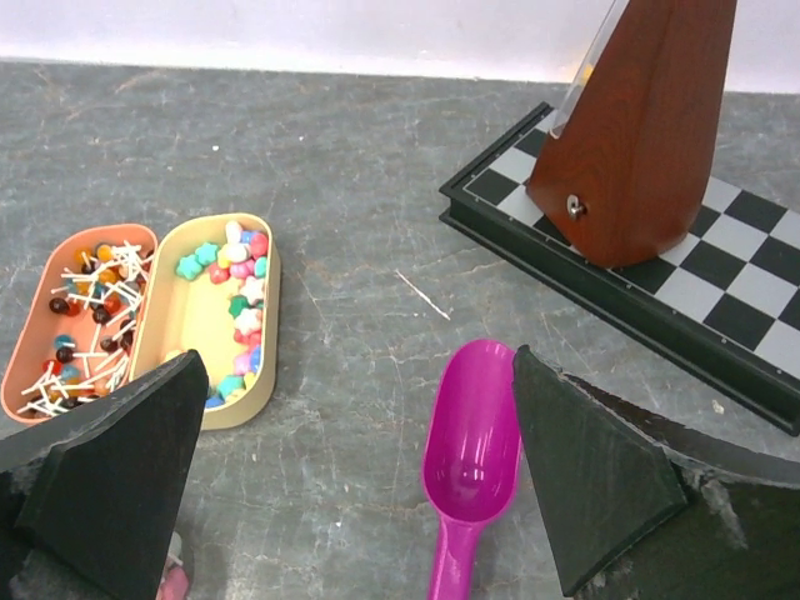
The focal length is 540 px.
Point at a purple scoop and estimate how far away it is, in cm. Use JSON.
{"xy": [470, 461], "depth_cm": 35.4}
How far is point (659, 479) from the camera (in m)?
0.076
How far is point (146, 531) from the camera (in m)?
0.110
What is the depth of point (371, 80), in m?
0.647
